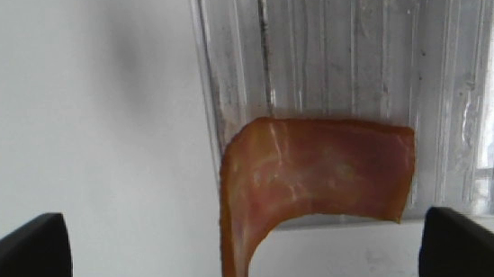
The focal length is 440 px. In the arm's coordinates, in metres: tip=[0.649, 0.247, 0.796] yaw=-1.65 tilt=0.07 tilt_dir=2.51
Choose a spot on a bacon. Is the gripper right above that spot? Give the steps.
Bacon: at (287, 169)
Spot straight below the gripper: (247, 175)
Error right in the picture ≈ 0.016 m
Error up in the picture ≈ -0.009 m
Picture right, in the arm's axes = (cos(yaw), sin(yaw)) = (cos(-1.65), sin(-1.65)) = (-0.079, -0.997)
Picture up, in the arm's axes = (-sin(yaw), cos(yaw)) = (0.997, -0.079)
Move = error right × picture right + error up × picture up = 0.016 × (-0.079, -0.997) + (-0.009) × (0.997, -0.079) = (-0.010, -0.015) m
Goal = tip + move = (0.649, 0.247) + (-0.010, -0.015) = (0.639, 0.232) m
Distance to move = √((-0.010)² + (-0.015)²) = 0.018 m
Lined up (within 0.02 m)? 0.018 < 0.02, so yes
